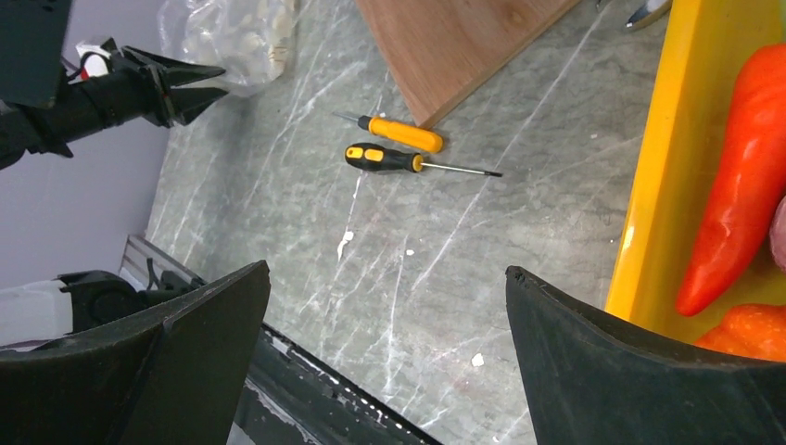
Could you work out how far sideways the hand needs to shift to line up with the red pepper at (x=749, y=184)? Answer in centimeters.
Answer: 17.2 cm to the right
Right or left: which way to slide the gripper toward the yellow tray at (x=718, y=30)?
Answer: right
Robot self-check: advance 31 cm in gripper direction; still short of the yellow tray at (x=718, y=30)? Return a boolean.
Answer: false
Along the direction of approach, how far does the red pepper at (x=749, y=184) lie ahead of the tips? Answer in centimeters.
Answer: roughly 5.4 cm
